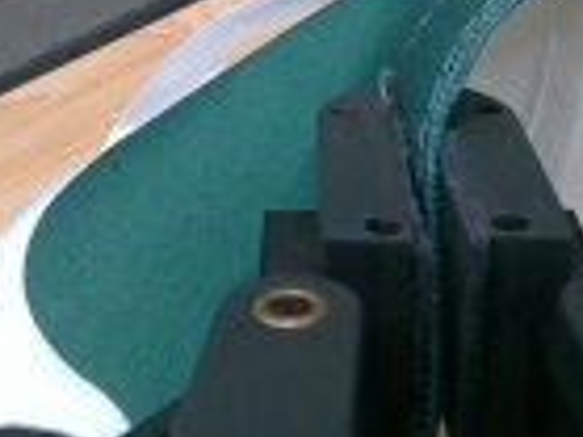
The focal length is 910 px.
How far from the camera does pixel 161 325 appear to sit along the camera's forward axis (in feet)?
0.446

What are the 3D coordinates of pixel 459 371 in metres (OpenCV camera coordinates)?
(0.016, 0.014, 0.086)

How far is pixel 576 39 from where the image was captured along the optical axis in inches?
6.35

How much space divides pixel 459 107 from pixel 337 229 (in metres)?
0.036

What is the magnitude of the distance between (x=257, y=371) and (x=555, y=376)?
0.94 inches

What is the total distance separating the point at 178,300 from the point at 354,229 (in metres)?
0.060

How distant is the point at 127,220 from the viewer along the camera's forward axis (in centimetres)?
15.2

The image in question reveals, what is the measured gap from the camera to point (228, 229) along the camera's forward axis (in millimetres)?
140

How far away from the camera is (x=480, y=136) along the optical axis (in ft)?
0.321

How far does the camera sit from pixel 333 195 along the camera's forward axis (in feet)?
0.288

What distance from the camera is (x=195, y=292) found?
13.6 cm

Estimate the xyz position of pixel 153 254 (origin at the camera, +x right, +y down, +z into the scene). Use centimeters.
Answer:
(-2.2, 0.5, 14.5)

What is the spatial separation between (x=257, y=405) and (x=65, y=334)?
0.089 m

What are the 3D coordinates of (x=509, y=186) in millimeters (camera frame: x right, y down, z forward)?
(21, -3, 88)

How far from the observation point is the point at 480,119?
0.342ft

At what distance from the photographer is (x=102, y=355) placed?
13.9 cm
